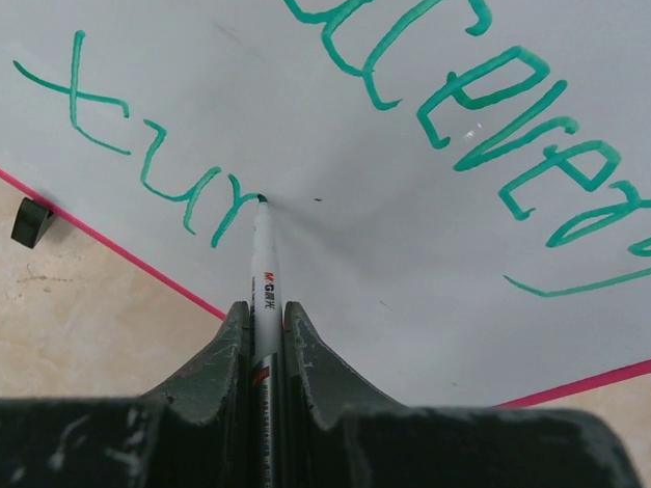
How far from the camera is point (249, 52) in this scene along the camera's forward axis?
141mm

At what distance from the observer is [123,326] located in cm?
26.7

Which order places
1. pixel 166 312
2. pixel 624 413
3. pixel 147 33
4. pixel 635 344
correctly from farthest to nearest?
pixel 624 413 → pixel 166 312 → pixel 635 344 → pixel 147 33

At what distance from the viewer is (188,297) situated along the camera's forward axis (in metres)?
0.26

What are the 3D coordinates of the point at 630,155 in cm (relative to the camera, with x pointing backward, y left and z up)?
(-13.3, -8.5, 2.5)

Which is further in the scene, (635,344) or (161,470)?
(635,344)

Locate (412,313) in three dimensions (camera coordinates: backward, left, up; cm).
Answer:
(-20.4, -3.8, -3.1)

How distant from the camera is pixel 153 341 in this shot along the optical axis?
0.27 m

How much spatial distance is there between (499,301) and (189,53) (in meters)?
0.15

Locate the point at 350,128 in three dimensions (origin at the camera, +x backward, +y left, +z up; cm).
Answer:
(-15.0, -0.8, 3.8)

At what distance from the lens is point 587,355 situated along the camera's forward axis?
188 mm

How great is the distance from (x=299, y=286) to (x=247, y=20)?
0.12 m

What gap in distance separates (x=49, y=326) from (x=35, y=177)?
0.10 meters

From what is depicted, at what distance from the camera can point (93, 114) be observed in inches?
6.97

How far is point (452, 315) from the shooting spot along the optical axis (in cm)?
19.7

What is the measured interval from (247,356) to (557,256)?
11.8cm

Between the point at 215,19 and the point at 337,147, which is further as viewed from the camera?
the point at 337,147

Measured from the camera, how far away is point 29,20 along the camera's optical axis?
0.507ft

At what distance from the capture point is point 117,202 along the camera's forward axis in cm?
21.3

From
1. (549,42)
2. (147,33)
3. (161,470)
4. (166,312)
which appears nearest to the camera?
(161,470)

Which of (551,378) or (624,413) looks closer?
(551,378)

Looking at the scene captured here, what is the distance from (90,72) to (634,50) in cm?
17.2

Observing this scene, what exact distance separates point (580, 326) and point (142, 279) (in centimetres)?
22.8
